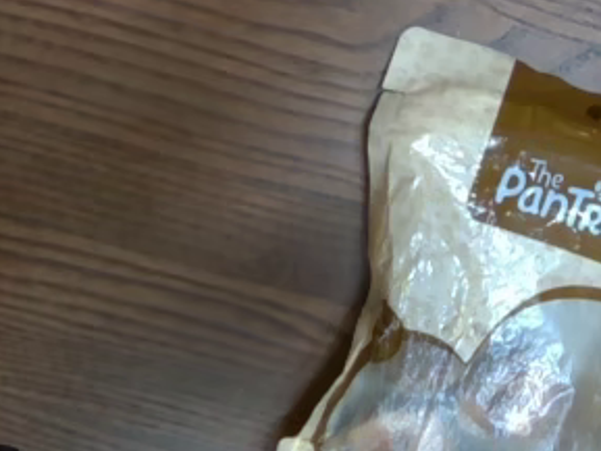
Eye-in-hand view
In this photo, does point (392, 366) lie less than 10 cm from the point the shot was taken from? no
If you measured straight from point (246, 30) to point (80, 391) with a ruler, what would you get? 15.6 cm
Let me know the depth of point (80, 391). 27.6 cm
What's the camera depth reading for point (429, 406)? 23.7 cm
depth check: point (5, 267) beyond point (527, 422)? yes
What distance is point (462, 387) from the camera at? 23.5 cm
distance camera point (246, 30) 25.7 cm
